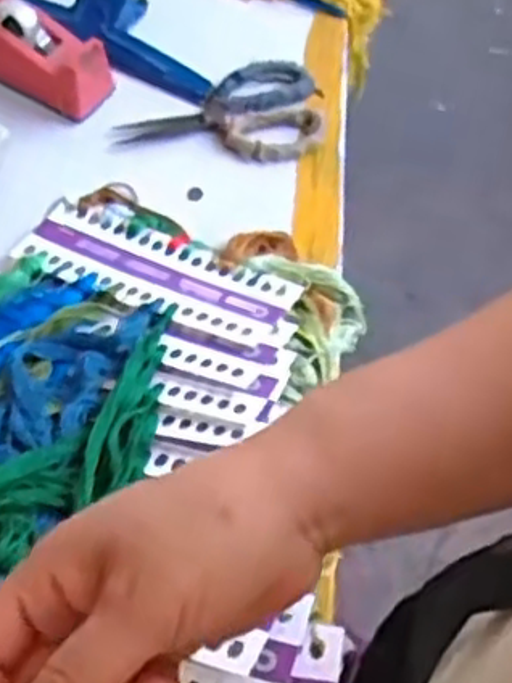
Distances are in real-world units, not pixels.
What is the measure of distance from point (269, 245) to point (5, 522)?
0.318 m

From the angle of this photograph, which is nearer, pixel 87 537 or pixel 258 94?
pixel 87 537

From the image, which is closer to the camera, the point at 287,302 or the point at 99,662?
the point at 99,662

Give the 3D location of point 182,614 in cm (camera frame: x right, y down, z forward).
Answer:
(-2.3, 8.4, 30.6)

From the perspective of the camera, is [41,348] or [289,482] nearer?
[289,482]

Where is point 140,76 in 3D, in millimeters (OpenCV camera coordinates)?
(-117, -268, 907)

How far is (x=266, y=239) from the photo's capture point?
79.4cm

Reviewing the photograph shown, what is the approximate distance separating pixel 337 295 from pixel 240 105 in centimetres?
23.6

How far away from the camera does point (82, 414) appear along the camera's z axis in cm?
67.5

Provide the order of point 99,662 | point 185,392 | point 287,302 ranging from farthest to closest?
point 287,302 → point 185,392 → point 99,662

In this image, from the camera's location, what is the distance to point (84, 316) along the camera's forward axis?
2.408 ft

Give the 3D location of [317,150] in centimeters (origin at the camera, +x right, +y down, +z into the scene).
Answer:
(6.0, -18.5, 87.7)

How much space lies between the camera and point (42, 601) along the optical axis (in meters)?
0.326

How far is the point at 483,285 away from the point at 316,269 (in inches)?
38.16

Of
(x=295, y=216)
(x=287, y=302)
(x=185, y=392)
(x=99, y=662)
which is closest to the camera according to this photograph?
(x=99, y=662)

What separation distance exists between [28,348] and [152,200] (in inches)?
7.97

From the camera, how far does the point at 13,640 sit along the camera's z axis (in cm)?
33.3

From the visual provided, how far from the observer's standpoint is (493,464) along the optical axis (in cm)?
35.1

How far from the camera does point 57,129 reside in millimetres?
857

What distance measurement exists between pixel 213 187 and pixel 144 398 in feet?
0.809

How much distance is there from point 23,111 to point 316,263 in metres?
0.319

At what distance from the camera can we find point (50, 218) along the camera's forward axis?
812mm

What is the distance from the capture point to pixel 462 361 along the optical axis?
34.3 cm
